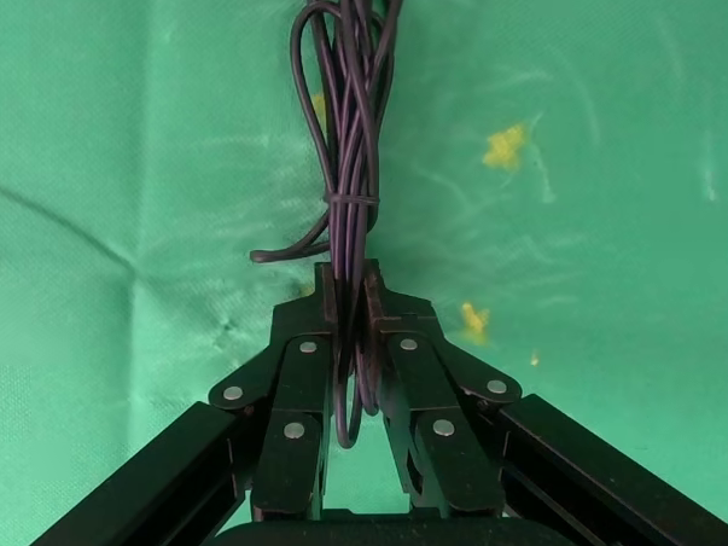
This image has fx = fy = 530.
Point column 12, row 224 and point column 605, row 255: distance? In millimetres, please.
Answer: Just about 182 mm.
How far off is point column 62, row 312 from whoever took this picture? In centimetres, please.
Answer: I'd say 15.1 cm.
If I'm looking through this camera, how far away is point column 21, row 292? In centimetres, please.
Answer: About 14.8 cm from the camera.
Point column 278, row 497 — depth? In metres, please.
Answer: I'd estimate 0.075 m.
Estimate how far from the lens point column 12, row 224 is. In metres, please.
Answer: Around 0.143 m.
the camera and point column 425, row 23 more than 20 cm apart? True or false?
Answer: false
